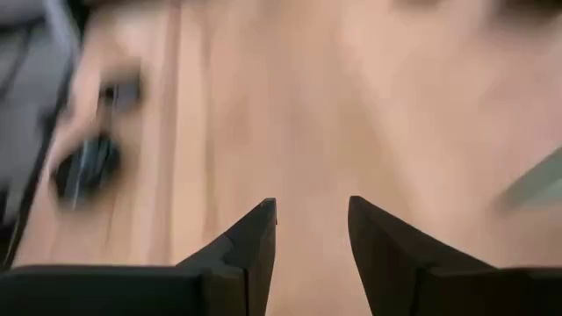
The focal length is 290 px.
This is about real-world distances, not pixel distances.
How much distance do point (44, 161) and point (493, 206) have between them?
0.517 m

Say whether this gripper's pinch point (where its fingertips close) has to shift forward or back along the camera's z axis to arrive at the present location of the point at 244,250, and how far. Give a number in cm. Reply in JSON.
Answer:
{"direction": "back", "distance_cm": 4.4}

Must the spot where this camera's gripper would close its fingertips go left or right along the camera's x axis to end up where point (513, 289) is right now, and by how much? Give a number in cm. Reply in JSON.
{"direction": "right", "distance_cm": 2.1}

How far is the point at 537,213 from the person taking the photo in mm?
231

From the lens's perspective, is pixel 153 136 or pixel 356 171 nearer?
pixel 356 171

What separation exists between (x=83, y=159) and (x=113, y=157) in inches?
1.18

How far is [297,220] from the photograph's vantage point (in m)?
0.269

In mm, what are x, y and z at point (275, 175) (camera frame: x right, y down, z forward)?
(-7, 16, 297)

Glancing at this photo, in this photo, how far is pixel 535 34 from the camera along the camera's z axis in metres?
0.321

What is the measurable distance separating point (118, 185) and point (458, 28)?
1.491 ft

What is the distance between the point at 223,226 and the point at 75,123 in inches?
11.49

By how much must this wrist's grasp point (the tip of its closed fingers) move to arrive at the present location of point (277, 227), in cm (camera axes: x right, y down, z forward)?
(-1.5, 4.6, 15.9)

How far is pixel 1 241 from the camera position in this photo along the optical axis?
0.984ft

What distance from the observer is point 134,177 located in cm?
33.2

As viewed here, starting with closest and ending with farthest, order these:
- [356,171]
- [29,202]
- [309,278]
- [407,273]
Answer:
[407,273] < [309,278] < [356,171] < [29,202]

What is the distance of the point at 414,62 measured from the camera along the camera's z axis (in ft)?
1.099

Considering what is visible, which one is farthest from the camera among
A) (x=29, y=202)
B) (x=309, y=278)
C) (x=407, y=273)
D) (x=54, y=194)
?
(x=29, y=202)

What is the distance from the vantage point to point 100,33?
1.679 feet

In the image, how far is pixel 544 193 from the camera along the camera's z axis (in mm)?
237

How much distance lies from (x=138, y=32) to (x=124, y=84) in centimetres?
14.2

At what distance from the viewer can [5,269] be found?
30.1 centimetres

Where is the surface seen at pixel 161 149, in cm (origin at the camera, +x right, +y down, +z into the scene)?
(-14.8, -1.3, 34.5)

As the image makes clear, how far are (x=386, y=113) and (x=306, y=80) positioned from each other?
107mm

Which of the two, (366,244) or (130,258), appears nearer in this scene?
(366,244)

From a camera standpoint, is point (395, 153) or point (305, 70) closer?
point (395, 153)

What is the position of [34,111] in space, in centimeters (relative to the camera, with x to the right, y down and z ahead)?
(-38.0, -7.5, 43.2)

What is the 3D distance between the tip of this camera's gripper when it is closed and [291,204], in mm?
171
